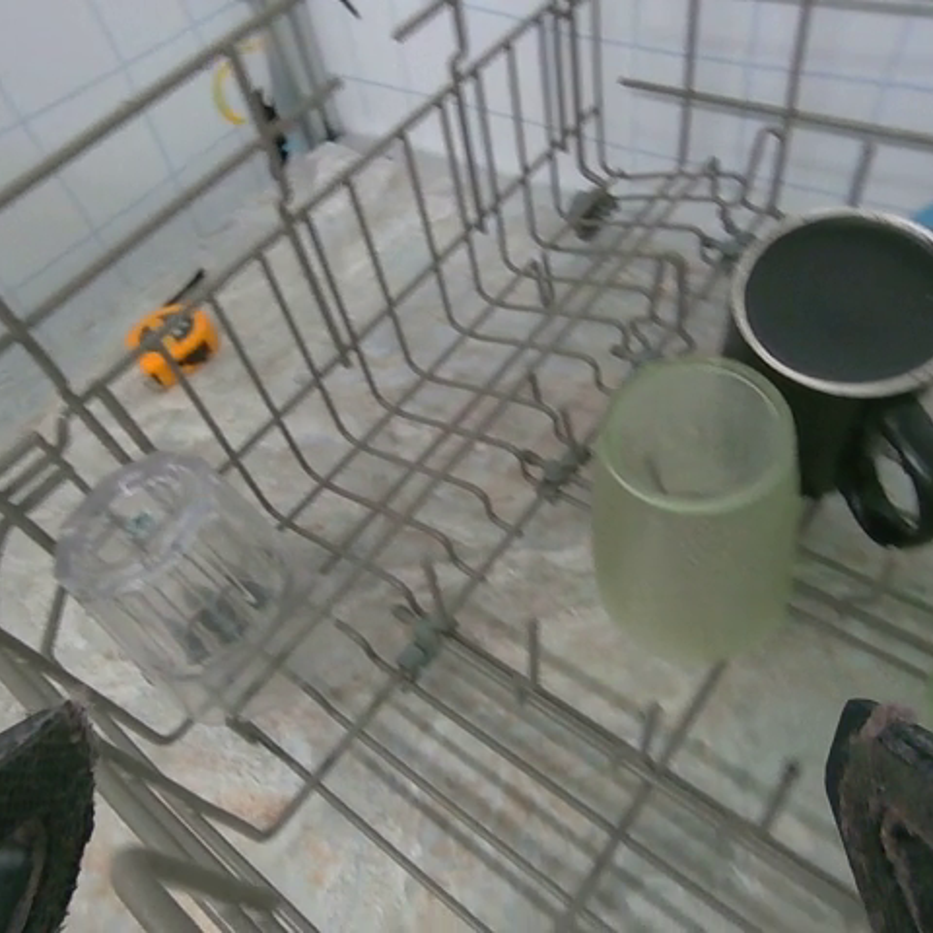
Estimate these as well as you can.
Input: If the light-green tumbler were pushed sideways until it fit snugly against the black mug, which way would it travel in the photo, left or right?
Output: Right.
Input: Could the gripper sweep through the whole left half of the photo and hit the light-green tumbler?
Output: No.
Input: In a per-half count of items, which half's total, left or right, does the black mug not add to?
Output: Left.
Input: Suppose the wrist-camera picture is spun 180 degrees. Of the light-green tumbler or the black mug, which ends up closer to the image's bottom?
Output: The black mug.
